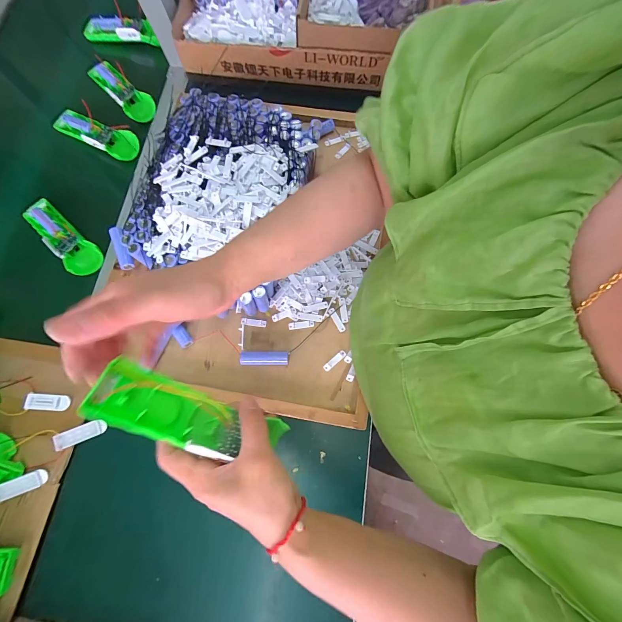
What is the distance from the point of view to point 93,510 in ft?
1.225

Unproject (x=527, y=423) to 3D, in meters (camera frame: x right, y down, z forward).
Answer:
(0.123, 0.064, 0.162)

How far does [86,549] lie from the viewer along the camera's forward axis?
35.4 cm

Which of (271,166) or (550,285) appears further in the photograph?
(271,166)

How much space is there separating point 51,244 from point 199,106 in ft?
1.049

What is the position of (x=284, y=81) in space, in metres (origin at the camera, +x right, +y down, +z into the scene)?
(-0.047, -0.409, 0.511)

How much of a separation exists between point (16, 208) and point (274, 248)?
1021mm

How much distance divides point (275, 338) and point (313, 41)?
47.5cm

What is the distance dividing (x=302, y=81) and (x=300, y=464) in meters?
0.623

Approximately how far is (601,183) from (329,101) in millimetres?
524

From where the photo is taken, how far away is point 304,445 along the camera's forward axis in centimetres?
38.5

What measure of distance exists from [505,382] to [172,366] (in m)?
0.372

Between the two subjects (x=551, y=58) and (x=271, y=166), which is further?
(x=271, y=166)

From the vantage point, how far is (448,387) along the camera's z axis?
0.732 feet

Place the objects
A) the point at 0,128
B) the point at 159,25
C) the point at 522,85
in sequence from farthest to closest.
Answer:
the point at 0,128 > the point at 159,25 > the point at 522,85

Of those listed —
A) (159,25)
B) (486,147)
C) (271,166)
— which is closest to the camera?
(486,147)

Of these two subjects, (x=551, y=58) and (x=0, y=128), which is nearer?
(x=551, y=58)

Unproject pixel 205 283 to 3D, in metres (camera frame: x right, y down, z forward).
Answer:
(-0.076, -0.020, 0.208)

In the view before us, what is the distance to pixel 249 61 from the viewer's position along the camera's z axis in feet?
1.596

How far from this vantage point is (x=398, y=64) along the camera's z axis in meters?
0.237

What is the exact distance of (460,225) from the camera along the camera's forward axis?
208 mm

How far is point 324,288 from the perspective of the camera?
1.394ft

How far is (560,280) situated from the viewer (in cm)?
15.6
